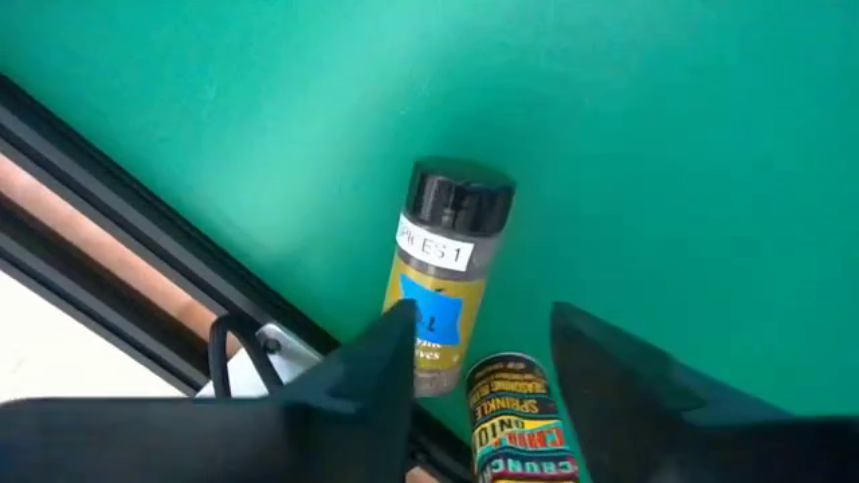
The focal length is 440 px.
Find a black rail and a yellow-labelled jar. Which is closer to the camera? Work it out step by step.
Black rail: at (121, 188), depth ~ 20.6 cm
Yellow-labelled jar: at (443, 298), depth ~ 18.2 cm
Compare the depths: 18.2 < 20.6
Closer to the camera: yellow-labelled jar
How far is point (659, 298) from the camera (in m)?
0.234
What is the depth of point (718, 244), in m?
0.222
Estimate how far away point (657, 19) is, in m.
0.185
